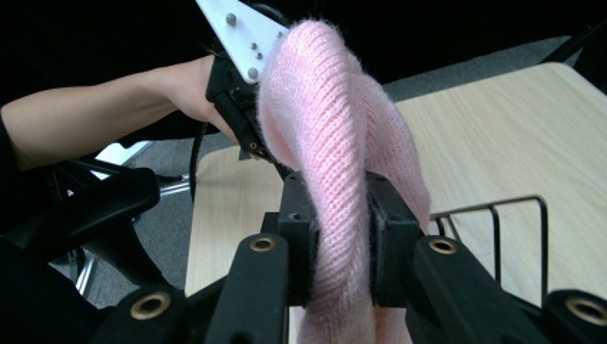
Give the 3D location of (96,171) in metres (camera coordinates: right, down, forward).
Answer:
(-0.854, -0.007, 1.283)

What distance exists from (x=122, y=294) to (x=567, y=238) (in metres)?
1.405

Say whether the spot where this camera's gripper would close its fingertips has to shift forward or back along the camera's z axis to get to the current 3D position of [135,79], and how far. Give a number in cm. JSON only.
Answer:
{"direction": "forward", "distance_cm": 20.8}

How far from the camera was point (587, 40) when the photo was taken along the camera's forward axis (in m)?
1.082

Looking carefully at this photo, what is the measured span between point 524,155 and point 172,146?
1.509 metres

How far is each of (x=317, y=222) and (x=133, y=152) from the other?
1.671 m

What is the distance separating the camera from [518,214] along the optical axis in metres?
0.346

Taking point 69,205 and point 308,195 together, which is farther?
point 69,205

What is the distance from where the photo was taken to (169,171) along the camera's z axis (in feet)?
4.812

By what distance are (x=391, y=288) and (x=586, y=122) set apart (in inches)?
18.58

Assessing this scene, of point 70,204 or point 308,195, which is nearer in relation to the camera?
point 308,195

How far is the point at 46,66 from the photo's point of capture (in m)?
0.868

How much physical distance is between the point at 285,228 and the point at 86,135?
400 millimetres

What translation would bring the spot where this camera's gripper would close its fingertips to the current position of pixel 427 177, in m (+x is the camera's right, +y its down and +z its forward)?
(0.154, -0.003, 0.291)

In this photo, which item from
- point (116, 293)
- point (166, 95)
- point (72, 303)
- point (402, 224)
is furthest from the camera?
point (116, 293)

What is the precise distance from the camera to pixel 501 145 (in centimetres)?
40.4

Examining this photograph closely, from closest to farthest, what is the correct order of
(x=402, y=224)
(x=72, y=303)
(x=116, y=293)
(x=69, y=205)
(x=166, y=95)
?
(x=402, y=224) < (x=166, y=95) < (x=72, y=303) < (x=69, y=205) < (x=116, y=293)

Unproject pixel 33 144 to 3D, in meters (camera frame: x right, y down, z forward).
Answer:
(-0.337, -0.036, 0.387)

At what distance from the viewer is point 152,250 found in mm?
1267

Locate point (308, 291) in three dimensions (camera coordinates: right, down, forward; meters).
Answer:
(0.002, 0.031, 0.082)

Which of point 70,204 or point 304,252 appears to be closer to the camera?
point 304,252

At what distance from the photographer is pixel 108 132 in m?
0.375

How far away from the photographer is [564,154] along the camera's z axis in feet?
1.231

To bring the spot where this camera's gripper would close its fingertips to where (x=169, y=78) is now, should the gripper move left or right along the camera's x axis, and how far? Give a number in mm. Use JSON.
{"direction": "left", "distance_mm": 136}

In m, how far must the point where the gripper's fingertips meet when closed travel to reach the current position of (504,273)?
0.298

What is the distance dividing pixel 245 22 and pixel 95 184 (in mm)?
410

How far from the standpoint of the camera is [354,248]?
0.258ft
